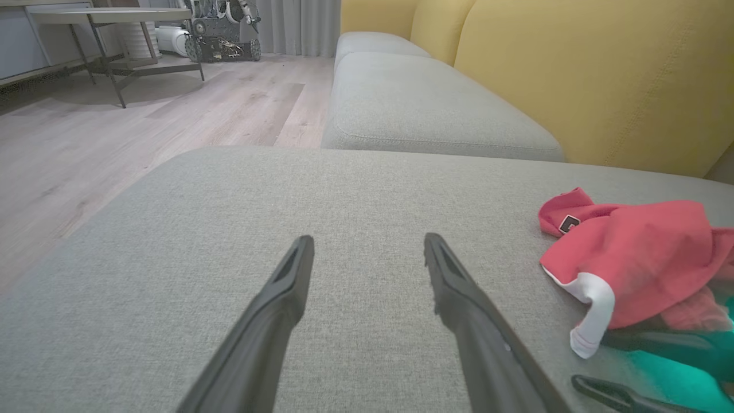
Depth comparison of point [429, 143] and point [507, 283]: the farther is point [429, 143].
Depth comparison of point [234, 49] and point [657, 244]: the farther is point [234, 49].
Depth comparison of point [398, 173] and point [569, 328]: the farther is point [398, 173].
